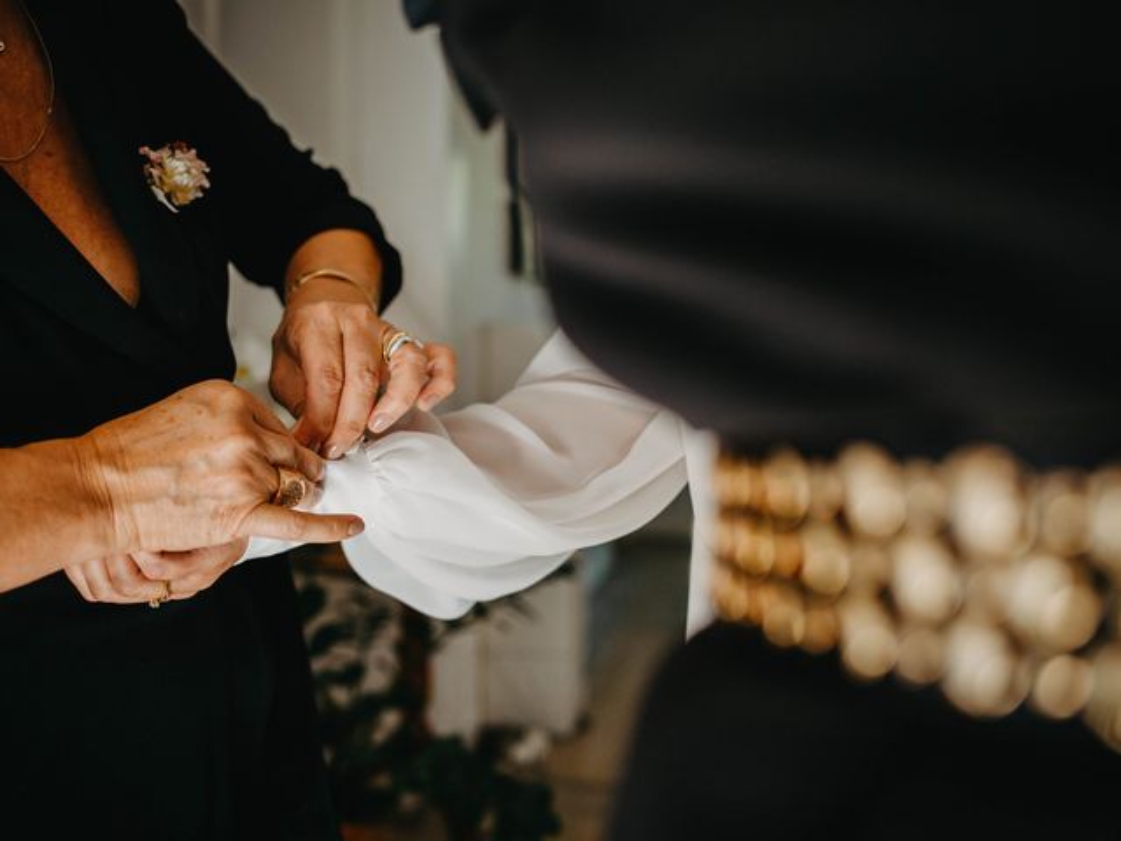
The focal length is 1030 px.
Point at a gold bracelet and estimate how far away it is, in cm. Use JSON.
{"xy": [331, 275], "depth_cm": 76.4}
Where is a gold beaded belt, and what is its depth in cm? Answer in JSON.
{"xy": [934, 573], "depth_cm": 31.3}
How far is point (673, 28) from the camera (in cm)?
31.5
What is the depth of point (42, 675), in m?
0.672
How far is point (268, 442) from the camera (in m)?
0.600
